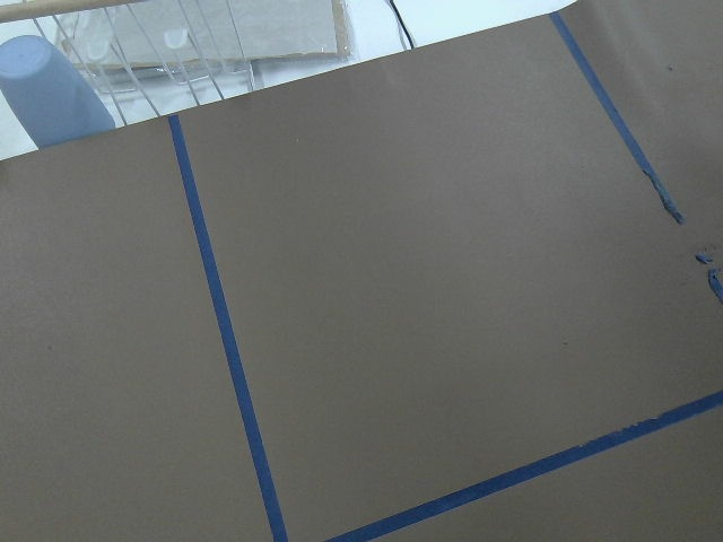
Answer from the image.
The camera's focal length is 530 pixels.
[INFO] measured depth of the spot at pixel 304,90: 0.51 metres
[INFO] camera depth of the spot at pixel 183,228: 0.46 metres
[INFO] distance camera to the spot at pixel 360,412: 0.41 metres
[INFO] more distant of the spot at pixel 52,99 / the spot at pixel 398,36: the spot at pixel 398,36
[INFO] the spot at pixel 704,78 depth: 0.52 metres
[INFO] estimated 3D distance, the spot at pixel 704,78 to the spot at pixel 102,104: 0.60 metres
